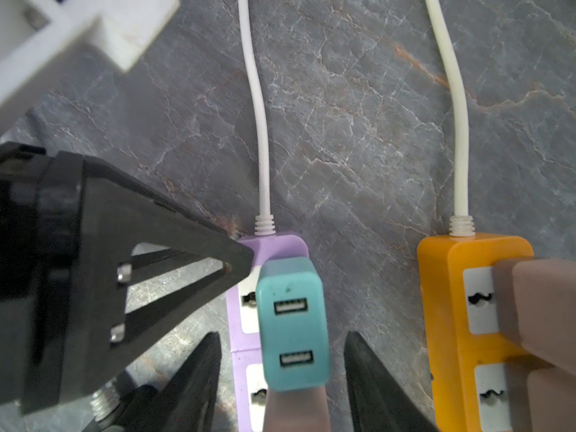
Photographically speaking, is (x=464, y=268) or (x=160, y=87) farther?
(x=160, y=87)

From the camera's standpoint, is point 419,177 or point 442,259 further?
point 419,177

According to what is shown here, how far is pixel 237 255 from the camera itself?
123mm

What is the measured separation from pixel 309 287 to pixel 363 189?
0.324 ft

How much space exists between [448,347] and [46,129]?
29.5cm

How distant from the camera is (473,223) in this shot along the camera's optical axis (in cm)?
15.6

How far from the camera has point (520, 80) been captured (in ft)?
0.570

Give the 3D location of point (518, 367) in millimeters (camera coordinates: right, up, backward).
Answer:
(120, -74, -133)

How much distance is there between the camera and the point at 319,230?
0.169 meters

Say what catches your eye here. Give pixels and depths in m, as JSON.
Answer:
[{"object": "teal plug", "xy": [291, 328], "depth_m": 0.092}, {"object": "orange power strip", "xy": [444, 337], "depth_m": 0.150}, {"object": "purple power strip", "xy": [271, 245], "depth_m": 0.138}, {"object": "beige plug", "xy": [291, 411], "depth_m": 0.095}]

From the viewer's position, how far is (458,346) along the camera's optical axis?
0.457ft

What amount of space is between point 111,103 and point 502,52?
11.02 inches

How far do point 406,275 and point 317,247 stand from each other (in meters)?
0.063

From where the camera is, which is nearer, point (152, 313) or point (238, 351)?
point (152, 313)

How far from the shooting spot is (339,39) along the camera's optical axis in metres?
0.171

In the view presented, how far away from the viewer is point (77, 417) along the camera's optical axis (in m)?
0.164

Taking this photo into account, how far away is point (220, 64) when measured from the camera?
16.9 centimetres

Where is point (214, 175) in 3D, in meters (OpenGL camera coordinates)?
(-0.052, 0.026, -0.168)
